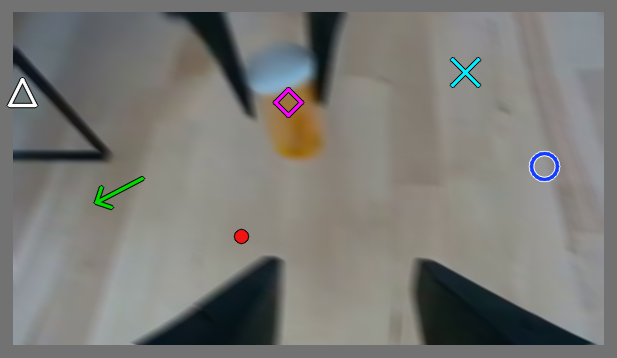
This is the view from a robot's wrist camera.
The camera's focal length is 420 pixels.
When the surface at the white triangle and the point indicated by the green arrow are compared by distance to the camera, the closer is the point indicated by the green arrow.
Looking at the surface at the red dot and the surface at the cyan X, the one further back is the surface at the cyan X.
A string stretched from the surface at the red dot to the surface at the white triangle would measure 328 mm.
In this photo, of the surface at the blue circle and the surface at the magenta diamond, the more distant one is the surface at the blue circle.
